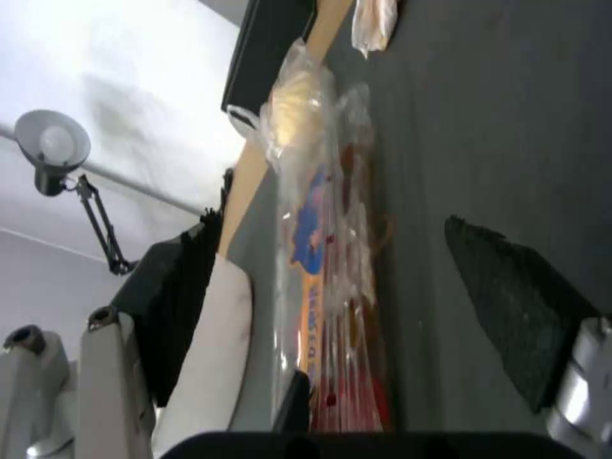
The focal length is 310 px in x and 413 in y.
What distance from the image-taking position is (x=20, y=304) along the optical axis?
99.5cm

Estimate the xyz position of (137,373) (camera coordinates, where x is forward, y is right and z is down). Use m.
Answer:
(0.077, -0.043, 0.027)

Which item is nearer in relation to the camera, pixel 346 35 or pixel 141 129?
pixel 346 35

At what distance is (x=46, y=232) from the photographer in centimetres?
109.4

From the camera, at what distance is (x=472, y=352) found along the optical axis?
0.464ft

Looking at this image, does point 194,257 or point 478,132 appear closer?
point 194,257

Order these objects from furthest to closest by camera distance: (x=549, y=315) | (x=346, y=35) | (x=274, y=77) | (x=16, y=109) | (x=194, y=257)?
(x=16, y=109), (x=274, y=77), (x=346, y=35), (x=194, y=257), (x=549, y=315)

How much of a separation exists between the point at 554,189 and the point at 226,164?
867mm

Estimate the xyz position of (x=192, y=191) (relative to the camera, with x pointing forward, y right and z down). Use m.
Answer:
(0.998, -0.373, -0.091)

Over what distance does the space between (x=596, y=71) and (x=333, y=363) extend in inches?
5.96

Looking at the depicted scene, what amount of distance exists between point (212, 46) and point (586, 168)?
2.293ft

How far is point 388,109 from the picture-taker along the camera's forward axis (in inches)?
9.53

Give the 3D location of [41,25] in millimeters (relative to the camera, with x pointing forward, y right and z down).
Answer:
(660, -571, -327)

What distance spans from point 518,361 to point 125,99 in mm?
902

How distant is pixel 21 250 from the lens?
3.506ft

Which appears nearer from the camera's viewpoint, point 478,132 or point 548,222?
point 548,222

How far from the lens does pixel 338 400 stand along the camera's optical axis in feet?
0.538

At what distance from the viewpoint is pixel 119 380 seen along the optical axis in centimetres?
6.6

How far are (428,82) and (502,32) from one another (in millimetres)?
50

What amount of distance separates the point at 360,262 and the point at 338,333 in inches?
1.51

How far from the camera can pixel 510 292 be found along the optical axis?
0.304ft

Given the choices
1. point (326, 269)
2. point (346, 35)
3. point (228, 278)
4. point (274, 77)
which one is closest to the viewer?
point (326, 269)

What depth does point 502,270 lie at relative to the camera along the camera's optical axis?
96mm
